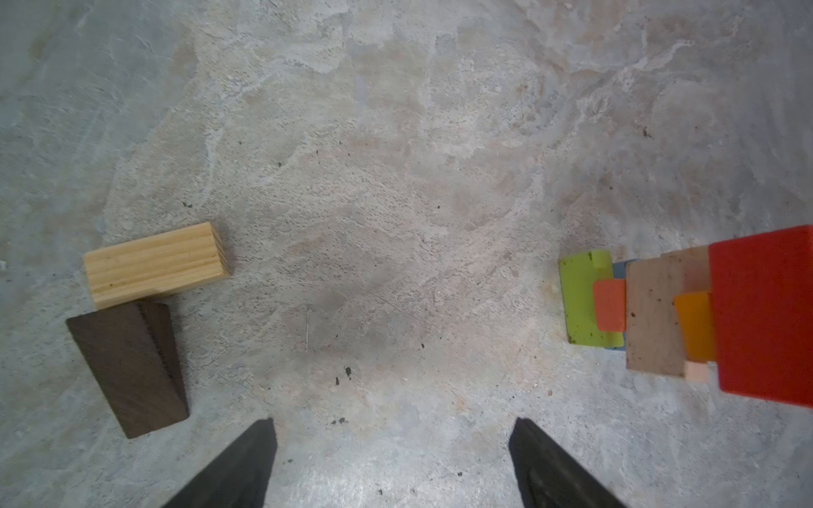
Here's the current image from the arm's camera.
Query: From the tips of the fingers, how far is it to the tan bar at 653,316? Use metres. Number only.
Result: 0.156
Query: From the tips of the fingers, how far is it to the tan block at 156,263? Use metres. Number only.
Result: 0.147
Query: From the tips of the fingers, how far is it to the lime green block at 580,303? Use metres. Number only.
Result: 0.171
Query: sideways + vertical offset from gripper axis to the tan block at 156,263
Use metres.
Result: left: 0.123, then up: 0.024
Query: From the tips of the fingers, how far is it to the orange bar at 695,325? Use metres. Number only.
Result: 0.148
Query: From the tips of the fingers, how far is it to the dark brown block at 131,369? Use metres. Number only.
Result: 0.137
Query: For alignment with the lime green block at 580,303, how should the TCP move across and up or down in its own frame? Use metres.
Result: right: 0.133, then down: 0.020
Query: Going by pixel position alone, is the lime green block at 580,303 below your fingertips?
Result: no
